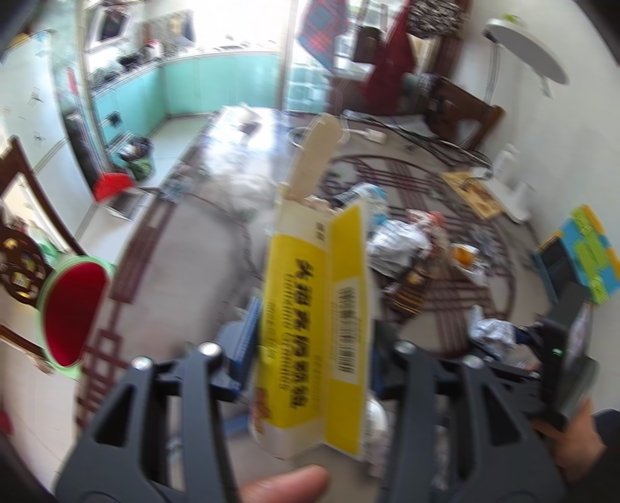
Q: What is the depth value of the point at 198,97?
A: 207.6 centimeters.
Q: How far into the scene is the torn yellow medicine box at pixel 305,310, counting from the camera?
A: 10.0 centimeters.
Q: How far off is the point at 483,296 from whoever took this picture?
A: 29.0 centimeters.
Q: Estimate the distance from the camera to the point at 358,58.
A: 79.3 centimeters.
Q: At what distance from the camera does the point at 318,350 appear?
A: 9.7 centimeters.
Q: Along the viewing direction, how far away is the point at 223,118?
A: 54.7 centimeters.
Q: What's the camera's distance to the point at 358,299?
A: 9.6 centimeters.
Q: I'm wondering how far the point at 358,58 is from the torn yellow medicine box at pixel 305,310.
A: 110.5 centimeters.
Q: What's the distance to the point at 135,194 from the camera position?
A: 133.9 centimeters.
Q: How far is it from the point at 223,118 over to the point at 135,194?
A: 127.1 centimeters.
